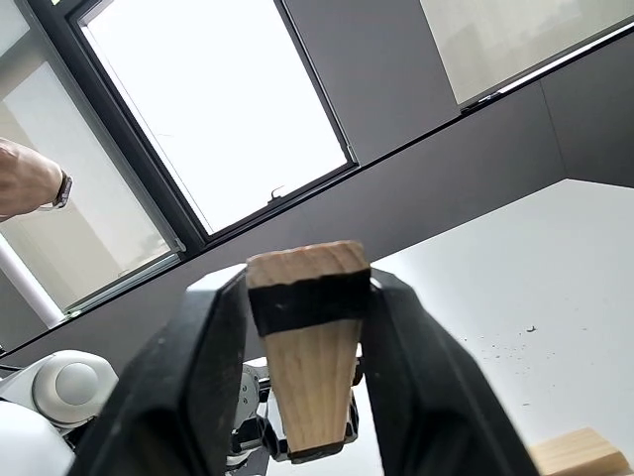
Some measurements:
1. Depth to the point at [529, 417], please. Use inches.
~12.8 in
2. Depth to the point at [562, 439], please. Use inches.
~10.9 in
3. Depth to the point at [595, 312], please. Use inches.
~15.6 in
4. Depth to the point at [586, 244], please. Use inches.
~20.4 in
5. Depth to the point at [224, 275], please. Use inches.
~3.4 in
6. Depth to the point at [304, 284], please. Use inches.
~3.2 in
